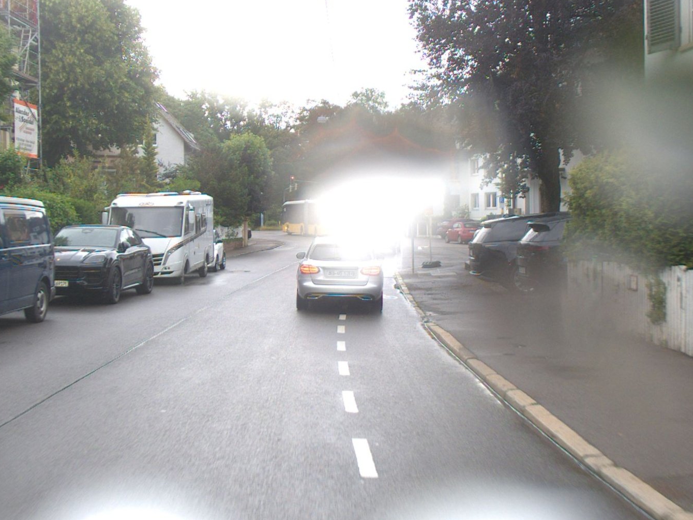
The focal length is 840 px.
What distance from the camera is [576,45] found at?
20.5m

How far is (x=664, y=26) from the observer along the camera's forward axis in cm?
1428

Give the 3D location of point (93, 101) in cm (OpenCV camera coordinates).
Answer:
(-1254, -750, 4061)

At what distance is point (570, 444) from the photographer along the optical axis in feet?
20.8

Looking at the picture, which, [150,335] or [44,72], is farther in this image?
[44,72]

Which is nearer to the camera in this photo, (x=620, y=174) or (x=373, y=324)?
(x=620, y=174)

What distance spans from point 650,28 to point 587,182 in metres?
3.30

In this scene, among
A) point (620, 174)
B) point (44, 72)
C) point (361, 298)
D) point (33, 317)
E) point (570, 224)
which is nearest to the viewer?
point (620, 174)

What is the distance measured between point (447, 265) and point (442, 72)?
12553 millimetres

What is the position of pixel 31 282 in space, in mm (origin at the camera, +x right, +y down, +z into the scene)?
(-5069, 349, 13222)

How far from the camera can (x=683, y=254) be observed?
34.8ft

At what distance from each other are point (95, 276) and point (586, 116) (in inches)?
473

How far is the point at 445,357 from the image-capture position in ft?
35.8

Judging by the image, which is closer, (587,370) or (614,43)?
(587,370)

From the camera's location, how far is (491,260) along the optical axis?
20.2m

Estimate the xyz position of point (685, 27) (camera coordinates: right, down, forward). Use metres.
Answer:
(5.55, -3.64, 13.93)

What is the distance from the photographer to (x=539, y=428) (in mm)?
7163

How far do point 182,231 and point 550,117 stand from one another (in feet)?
40.3

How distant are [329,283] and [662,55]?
706 cm

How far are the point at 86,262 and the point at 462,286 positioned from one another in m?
10.4

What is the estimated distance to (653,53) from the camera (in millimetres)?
15044

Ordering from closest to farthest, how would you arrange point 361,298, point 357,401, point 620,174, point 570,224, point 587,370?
point 357,401 < point 587,370 < point 620,174 < point 570,224 < point 361,298

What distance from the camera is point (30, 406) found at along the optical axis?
7.45 metres
